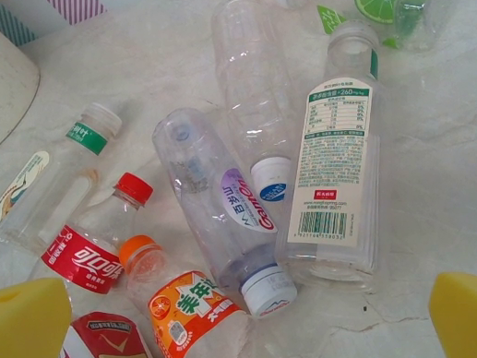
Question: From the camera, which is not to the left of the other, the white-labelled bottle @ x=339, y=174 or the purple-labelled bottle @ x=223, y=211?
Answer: the white-labelled bottle

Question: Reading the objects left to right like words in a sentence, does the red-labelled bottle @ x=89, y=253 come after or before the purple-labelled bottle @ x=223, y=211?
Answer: before

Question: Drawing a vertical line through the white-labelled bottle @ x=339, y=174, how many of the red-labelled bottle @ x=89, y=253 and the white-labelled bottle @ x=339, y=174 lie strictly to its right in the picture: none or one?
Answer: none

